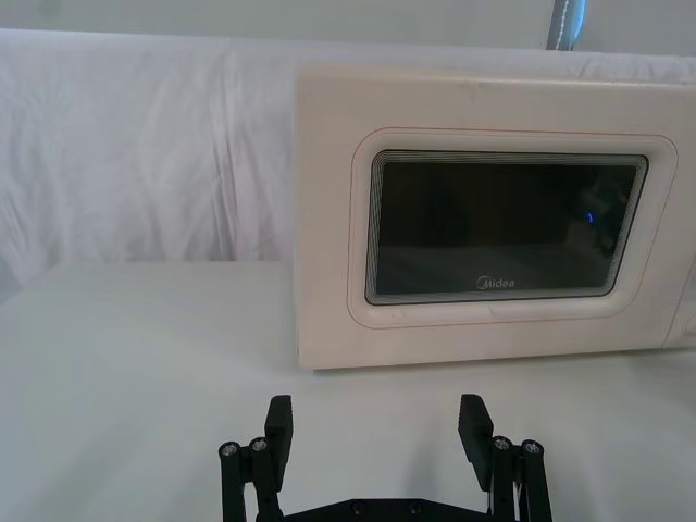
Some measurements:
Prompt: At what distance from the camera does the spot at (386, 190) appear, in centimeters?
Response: approx. 31.9 cm

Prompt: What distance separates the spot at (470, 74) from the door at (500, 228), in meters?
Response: approx. 0.122 m

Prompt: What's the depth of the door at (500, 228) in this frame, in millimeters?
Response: approx. 350 mm

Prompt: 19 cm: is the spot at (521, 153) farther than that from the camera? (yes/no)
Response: yes

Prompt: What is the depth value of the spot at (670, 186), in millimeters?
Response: approx. 347 mm

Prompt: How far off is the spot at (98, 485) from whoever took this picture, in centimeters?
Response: approx. 28.3 cm

